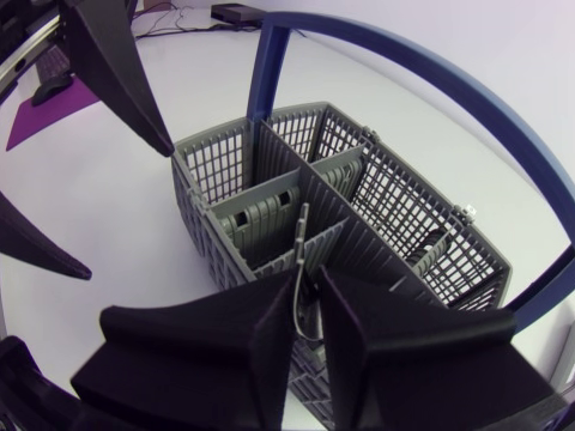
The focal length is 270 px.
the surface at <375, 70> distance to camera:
64 cm
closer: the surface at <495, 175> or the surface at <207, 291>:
The surface at <207, 291>
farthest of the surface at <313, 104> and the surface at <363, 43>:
The surface at <313, 104>
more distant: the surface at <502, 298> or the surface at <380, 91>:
The surface at <380, 91>
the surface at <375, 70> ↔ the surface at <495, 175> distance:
43 cm
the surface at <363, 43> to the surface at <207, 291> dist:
23 cm
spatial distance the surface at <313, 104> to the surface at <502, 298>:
22 cm
